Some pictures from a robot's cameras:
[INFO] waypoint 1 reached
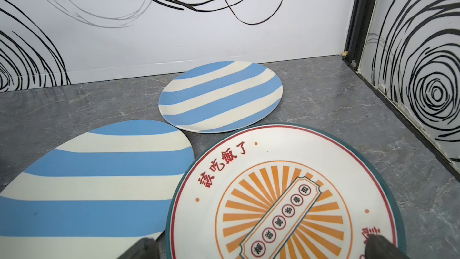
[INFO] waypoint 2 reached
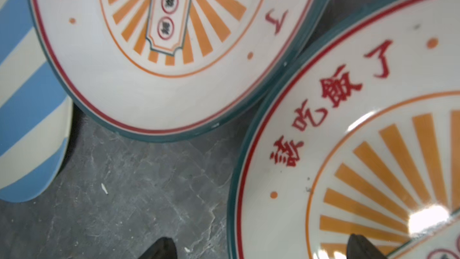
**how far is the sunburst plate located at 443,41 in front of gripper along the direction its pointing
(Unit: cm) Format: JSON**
{"estimate_cm": 2.9}

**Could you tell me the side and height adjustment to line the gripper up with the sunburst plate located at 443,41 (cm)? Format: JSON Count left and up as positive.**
{"left_cm": -7.2, "up_cm": 7.7}

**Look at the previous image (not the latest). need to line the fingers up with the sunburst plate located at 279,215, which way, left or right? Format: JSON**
{"estimate": "right"}

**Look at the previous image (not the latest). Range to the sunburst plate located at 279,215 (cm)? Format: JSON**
{"estimate_cm": 20.9}

